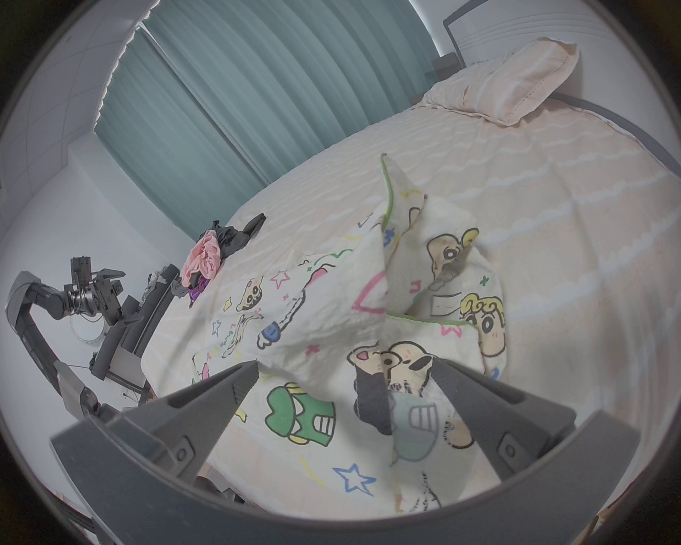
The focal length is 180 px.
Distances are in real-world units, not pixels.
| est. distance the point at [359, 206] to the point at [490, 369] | 27.4 centimeters |
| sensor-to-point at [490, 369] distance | 8.0 centimeters |
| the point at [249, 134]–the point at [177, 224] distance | 171.3 centimeters |
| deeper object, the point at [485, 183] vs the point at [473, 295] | The point at [485, 183] |
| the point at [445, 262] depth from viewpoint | 11.8 centimeters |
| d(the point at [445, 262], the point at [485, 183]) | 15.7 centimeters |
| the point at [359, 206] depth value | 29.2 centimeters |
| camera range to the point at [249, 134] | 121.4 centimeters |
